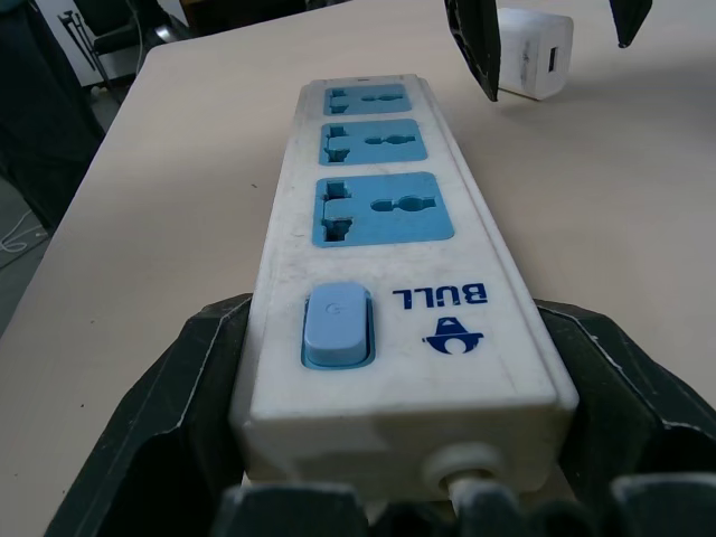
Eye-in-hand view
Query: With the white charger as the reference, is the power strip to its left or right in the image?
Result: left
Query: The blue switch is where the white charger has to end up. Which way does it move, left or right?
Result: left
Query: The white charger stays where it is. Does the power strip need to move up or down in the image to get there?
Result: up
